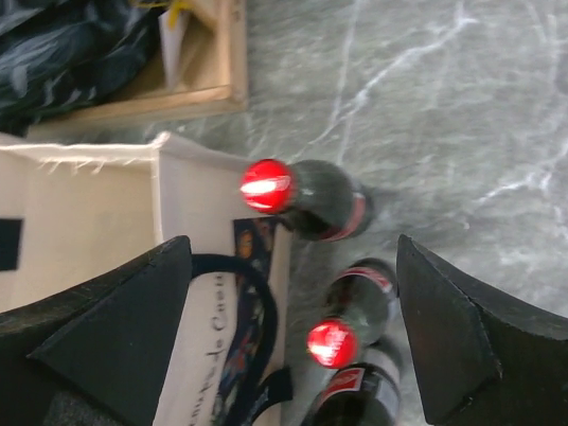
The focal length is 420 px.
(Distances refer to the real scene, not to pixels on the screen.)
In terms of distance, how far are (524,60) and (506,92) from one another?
0.128 ft

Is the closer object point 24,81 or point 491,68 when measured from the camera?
point 24,81

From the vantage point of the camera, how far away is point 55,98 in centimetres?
41.0

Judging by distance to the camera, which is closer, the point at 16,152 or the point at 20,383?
the point at 20,383

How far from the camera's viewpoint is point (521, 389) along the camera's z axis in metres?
0.060

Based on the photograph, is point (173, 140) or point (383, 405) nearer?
point (173, 140)

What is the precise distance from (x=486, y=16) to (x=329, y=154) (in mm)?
232

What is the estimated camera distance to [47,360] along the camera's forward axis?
0.234ft

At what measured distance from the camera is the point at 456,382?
87mm

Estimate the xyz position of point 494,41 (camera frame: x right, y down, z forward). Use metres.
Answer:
(0.231, -0.188, 0.435)

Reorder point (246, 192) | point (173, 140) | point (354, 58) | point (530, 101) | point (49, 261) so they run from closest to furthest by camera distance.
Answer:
point (246, 192), point (173, 140), point (49, 261), point (530, 101), point (354, 58)

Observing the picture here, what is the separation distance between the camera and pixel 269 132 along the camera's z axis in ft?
1.663

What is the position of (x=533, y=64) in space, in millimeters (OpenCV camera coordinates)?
(267, -159, 423)

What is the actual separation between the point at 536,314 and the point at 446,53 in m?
0.441

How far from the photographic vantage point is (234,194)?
35.3 cm

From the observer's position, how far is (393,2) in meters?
0.467

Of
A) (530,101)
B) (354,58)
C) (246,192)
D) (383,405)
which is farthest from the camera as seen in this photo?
(354,58)

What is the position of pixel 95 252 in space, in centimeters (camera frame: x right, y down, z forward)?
(-16.8, 3.5, 38.3)

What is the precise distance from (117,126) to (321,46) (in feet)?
0.954

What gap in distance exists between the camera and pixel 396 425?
300 mm

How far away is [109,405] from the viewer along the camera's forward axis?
0.093m

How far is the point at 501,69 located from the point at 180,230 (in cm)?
38.1

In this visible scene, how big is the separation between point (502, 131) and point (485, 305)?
1.352 feet
